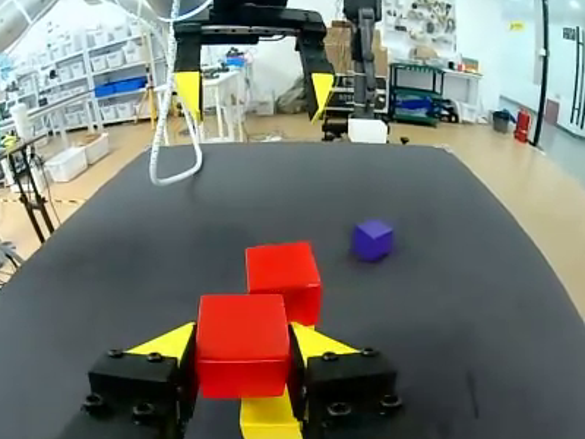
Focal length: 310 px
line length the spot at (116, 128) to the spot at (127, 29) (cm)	150.7
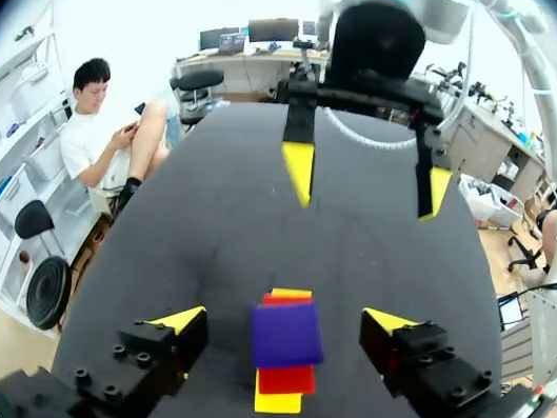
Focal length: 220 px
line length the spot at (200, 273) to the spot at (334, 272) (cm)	17.3
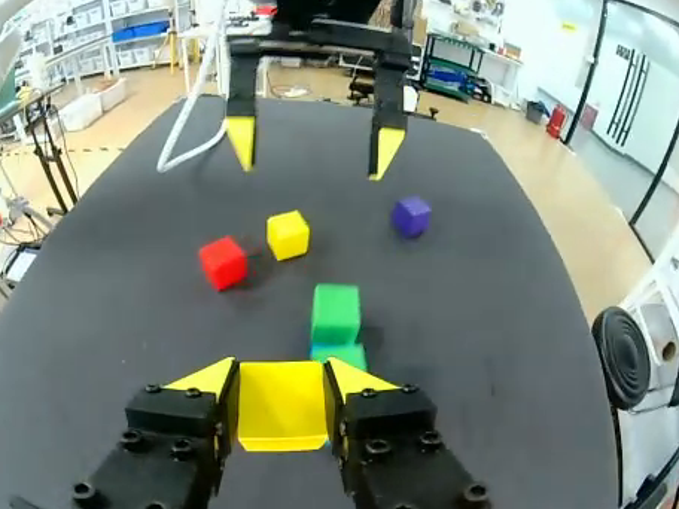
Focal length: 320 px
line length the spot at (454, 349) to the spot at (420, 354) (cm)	3.5
